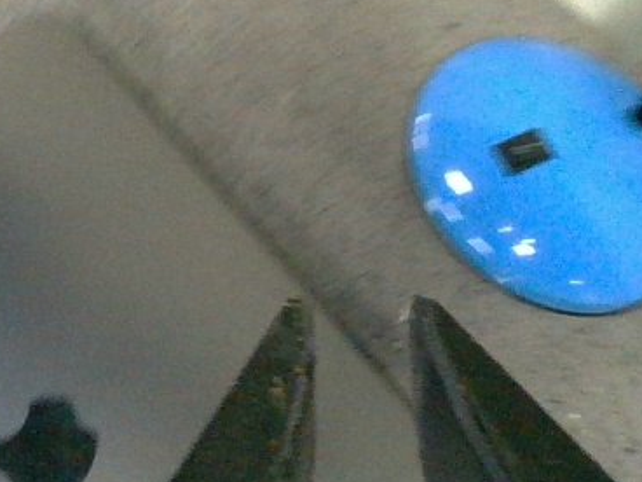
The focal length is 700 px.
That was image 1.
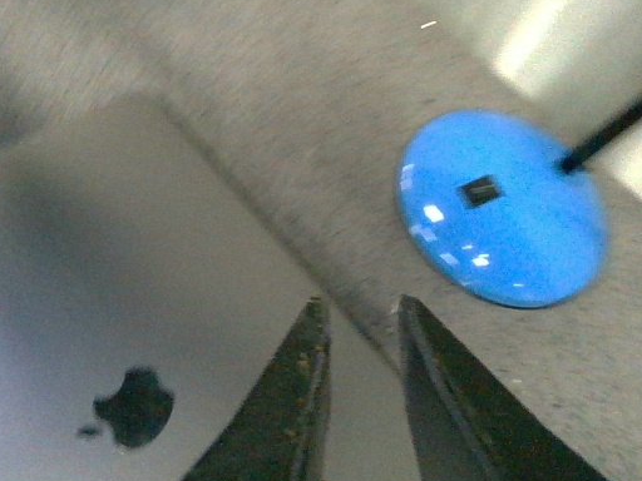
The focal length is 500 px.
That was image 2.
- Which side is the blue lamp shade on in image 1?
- Right.
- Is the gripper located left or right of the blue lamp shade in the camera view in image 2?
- Left.
